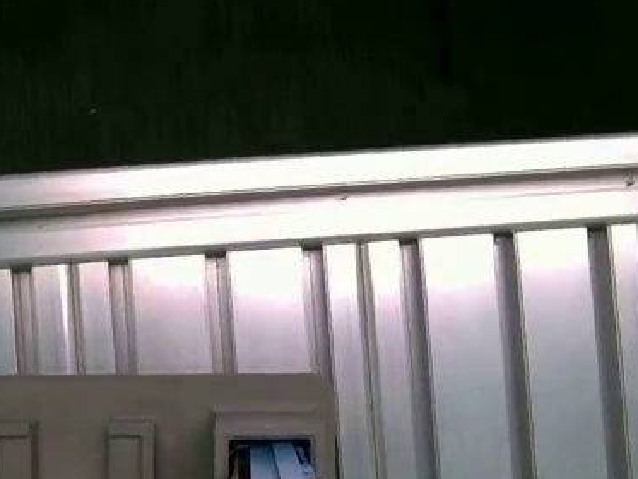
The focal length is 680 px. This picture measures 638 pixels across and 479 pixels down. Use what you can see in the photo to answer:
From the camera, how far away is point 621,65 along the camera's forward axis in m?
1.195

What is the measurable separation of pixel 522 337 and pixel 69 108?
36.97 inches

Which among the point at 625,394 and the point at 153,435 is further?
the point at 625,394

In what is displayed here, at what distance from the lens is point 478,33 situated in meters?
1.165

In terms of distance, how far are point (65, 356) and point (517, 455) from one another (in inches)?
7.43

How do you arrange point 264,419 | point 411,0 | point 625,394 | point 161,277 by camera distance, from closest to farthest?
point 264,419 → point 161,277 → point 625,394 → point 411,0

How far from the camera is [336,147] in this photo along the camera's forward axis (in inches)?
43.69

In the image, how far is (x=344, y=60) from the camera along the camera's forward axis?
1.126 metres

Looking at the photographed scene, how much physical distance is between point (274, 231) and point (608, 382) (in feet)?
0.496

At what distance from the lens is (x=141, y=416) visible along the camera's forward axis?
253 millimetres

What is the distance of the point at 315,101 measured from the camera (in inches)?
43.73

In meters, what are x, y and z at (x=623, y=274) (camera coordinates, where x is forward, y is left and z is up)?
(0.296, -0.126, -0.015)

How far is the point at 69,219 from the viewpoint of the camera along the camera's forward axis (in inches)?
10.55

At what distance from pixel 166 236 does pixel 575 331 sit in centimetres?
17.3

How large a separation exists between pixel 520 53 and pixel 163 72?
0.580 meters

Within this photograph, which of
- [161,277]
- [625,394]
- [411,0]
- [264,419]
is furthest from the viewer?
[411,0]

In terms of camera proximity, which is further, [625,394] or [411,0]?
[411,0]

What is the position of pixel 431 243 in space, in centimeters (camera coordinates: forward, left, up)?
(28.7, -4.6, -0.2)

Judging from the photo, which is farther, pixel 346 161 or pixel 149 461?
pixel 346 161

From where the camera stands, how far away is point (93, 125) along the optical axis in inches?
41.64

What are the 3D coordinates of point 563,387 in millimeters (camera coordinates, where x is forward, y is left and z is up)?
(287, -100, -61)

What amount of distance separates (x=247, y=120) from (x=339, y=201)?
2.739ft

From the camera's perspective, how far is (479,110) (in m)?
1.148
